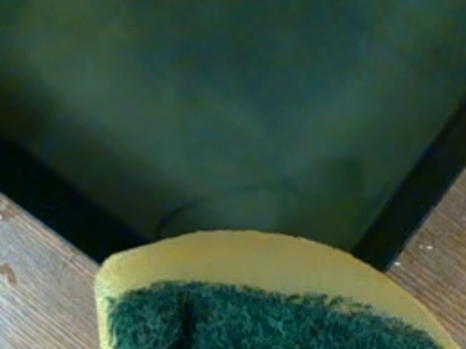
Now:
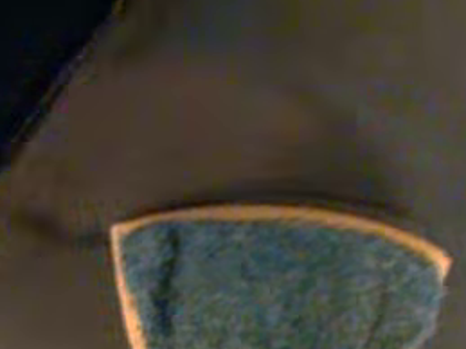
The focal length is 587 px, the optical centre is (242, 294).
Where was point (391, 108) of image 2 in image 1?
out of view
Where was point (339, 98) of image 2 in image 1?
out of view
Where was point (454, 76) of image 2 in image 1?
out of view
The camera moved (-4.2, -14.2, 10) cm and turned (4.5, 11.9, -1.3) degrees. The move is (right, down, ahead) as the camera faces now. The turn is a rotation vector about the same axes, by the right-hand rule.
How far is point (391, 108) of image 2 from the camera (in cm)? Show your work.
In image 1: out of view, so can't triangulate
Estimated depth ~ 11.4 cm
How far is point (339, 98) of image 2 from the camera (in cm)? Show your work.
In image 1: out of view, so can't triangulate
Estimated depth ~ 11.3 cm
